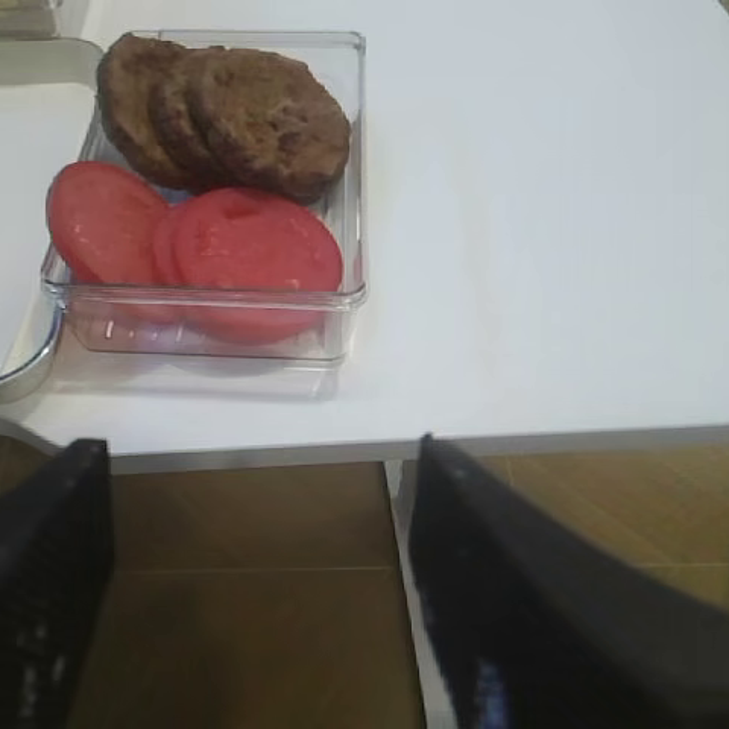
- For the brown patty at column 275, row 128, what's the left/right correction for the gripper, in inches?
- That's 0.3 inches right.
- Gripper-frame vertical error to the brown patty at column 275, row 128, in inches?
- Go 1.2 inches up.
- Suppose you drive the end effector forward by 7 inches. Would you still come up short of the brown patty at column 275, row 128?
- Yes.
